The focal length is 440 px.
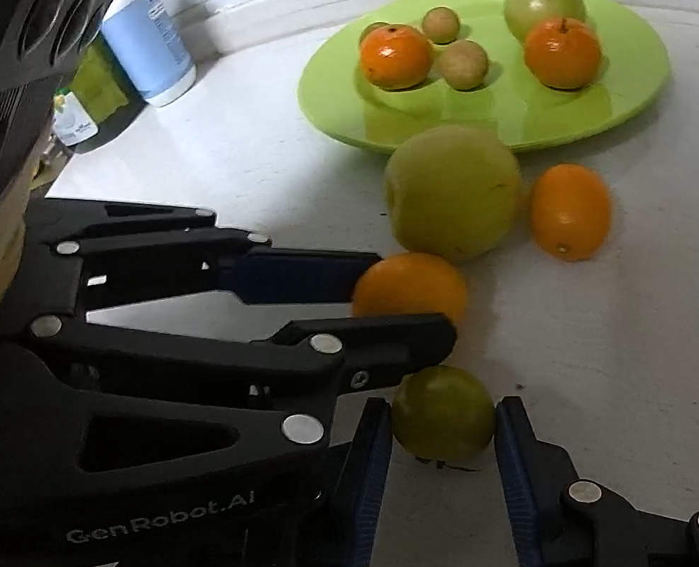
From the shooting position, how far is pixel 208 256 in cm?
12.9

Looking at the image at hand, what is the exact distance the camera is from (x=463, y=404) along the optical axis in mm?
108

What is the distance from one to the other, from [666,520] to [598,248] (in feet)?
0.321

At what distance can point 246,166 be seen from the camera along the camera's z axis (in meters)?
0.251

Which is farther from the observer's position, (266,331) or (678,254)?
(266,331)

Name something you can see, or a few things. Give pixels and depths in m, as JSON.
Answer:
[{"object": "smaller fruit", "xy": [445, 422], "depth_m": 0.107}]

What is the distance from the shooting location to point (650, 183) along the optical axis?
0.494 ft

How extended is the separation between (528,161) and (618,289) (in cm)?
7.4

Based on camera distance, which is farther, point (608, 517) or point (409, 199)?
point (409, 199)

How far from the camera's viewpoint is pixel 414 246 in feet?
0.477

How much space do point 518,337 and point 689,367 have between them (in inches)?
2.39

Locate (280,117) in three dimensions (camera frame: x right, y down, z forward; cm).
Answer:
(-4.9, -10.8, 27.1)

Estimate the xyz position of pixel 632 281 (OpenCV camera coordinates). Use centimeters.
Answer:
(10.0, -0.1, 13.2)

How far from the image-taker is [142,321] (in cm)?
21.0

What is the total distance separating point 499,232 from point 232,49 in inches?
14.77

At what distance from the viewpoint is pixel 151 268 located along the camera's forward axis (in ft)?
0.390

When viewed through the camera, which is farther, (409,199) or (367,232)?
(367,232)

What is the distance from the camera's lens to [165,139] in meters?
0.322
